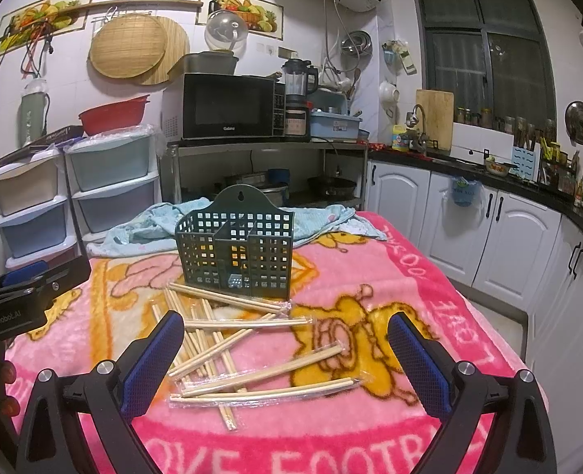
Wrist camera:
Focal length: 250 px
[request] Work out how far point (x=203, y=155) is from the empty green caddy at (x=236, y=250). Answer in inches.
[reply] 40.1 in
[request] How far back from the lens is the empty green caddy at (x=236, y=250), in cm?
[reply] 35.3 cm
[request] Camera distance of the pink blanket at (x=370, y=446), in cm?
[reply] 16.0 cm
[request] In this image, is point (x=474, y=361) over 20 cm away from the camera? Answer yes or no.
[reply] yes
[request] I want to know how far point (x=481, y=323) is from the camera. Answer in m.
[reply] 0.304 m
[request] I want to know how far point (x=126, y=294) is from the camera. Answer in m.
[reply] 0.361 m
